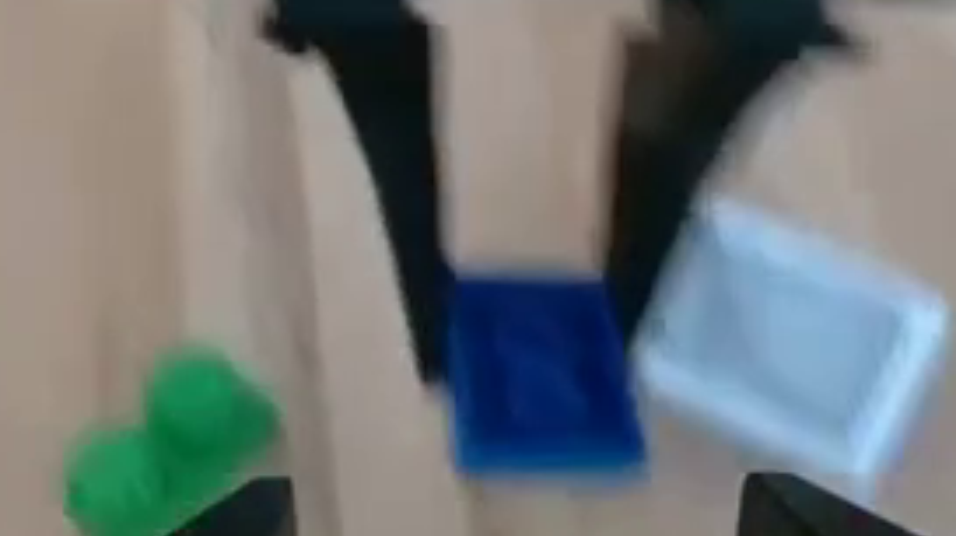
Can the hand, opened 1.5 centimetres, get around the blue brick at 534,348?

no

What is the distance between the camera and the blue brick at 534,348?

22.5 centimetres

